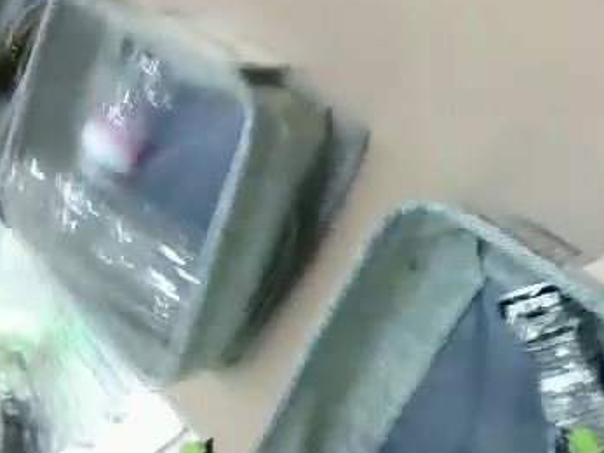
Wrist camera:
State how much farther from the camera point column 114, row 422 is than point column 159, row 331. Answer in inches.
9
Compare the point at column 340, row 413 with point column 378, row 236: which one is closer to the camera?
point column 378, row 236
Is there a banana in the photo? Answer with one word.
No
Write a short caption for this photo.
Two grey bins on a beige surface
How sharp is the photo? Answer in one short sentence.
The photo is blurry, as if the camera was moving.
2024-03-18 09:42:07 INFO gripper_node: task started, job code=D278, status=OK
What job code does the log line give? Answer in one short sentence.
The job code is D278.
